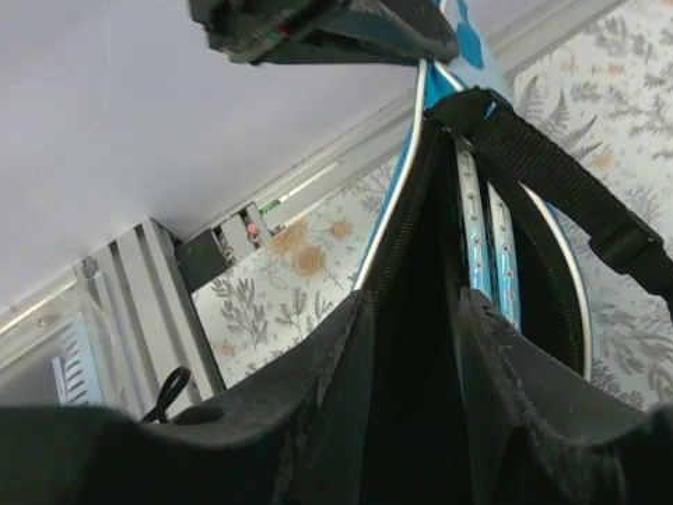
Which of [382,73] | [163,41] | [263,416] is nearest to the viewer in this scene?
[263,416]

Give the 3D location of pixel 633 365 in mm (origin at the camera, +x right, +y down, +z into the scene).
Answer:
(195, 75, 378)

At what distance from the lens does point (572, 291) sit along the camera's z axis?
229mm

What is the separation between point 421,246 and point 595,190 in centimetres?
7.0

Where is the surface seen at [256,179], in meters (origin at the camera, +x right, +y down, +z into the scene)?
(-0.079, -0.074, 0.629)

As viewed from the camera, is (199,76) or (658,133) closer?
(658,133)

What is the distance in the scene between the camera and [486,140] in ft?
0.74

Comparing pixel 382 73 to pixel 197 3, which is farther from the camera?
pixel 382 73

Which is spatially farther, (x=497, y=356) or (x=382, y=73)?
(x=382, y=73)

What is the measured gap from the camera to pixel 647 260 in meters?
0.22

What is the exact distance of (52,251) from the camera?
612 mm

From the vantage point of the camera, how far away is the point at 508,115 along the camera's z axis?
0.23 meters

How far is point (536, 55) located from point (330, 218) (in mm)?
242

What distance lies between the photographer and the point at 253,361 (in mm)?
498

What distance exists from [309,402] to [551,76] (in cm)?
50.4

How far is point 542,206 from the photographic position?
22.9 centimetres

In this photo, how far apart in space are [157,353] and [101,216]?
0.498ft

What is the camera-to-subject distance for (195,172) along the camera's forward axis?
60.7 centimetres

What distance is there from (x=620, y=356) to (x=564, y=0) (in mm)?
370

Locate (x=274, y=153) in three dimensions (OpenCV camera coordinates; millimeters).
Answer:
(-60, -101, 625)

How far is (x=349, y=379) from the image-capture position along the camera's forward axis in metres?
0.10

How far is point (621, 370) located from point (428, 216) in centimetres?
22.7

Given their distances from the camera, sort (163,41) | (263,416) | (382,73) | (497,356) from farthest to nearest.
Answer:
(382,73) → (163,41) → (497,356) → (263,416)
